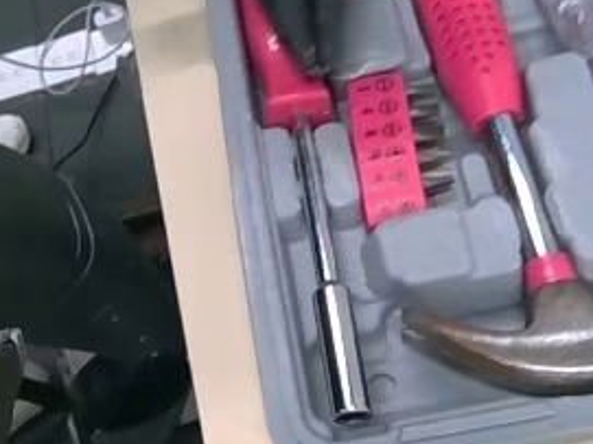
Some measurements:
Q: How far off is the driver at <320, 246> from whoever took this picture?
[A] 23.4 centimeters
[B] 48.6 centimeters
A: A
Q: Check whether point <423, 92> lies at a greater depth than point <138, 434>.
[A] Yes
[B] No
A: B
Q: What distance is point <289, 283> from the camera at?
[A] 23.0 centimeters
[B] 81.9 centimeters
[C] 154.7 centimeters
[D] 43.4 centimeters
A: A
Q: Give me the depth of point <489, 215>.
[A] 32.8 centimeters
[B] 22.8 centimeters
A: B
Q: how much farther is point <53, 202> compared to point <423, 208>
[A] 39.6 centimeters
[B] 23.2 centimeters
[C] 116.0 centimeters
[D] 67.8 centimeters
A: B
